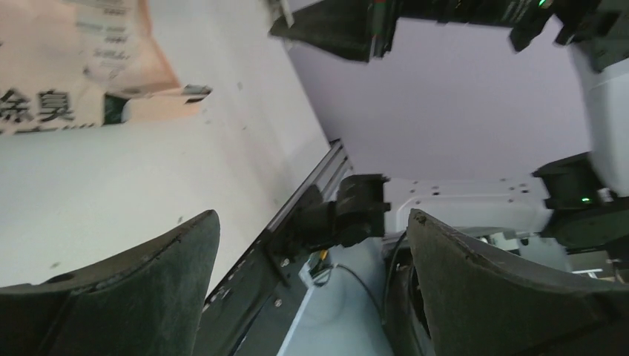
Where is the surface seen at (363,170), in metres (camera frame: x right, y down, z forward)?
(0.117, -0.020, 0.782)

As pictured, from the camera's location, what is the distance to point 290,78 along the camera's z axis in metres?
0.632

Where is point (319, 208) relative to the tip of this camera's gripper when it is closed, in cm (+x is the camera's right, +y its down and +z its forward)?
(0.6, 2.6, 32.1)

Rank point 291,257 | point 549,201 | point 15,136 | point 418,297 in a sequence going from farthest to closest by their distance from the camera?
point 418,297, point 291,257, point 549,201, point 15,136

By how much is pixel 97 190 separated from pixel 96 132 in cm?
5.3

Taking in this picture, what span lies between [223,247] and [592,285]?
35.1 centimetres

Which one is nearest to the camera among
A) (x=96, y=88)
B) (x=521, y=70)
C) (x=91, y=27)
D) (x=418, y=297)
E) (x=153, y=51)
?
(x=96, y=88)

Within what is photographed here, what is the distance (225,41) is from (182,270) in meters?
0.452

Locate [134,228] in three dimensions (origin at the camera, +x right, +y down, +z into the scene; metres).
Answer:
(-0.163, 0.044, 0.285)

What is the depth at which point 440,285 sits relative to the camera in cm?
10.9

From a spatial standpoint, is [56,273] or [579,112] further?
[579,112]

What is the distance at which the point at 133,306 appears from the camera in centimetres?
7.9

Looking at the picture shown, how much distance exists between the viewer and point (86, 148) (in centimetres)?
26.7

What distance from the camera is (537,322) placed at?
6.2 cm

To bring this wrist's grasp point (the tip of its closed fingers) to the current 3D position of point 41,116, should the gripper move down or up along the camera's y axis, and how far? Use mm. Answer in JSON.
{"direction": "up", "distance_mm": 64}

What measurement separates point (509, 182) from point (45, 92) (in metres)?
0.478

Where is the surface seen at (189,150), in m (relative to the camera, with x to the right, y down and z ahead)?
(-0.145, -0.032, 0.363)

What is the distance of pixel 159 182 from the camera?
0.319 meters

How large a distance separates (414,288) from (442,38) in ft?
1.770

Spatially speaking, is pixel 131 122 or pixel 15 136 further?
pixel 131 122

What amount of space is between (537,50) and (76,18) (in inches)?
26.34

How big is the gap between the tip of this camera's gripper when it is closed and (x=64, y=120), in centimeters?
22.5

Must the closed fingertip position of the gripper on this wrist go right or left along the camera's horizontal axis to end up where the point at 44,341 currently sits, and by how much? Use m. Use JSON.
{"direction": "left", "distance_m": 0.047}

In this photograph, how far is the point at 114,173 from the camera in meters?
0.282

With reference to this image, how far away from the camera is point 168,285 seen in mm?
98

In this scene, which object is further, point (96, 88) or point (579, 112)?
point (579, 112)

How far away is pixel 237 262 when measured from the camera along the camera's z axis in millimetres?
382
